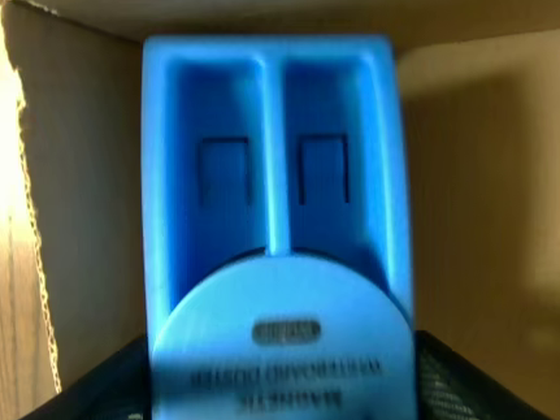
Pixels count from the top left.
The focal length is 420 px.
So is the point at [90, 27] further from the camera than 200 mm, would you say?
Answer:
No.
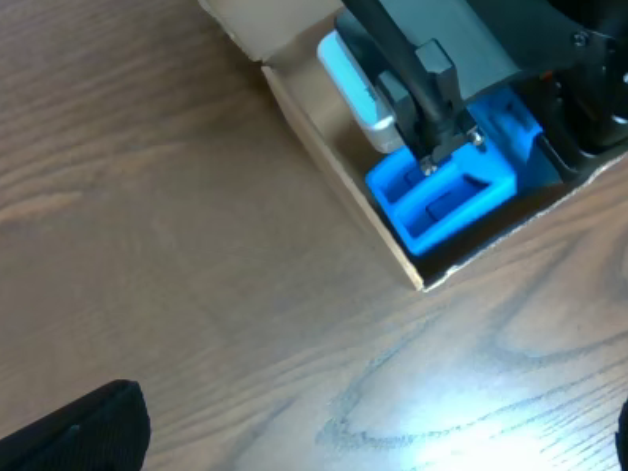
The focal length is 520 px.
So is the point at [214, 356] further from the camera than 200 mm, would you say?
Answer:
Yes.
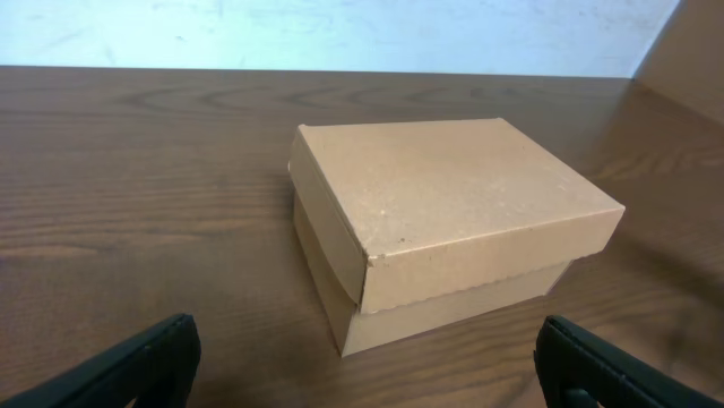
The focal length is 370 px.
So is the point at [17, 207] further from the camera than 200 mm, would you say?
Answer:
Yes.
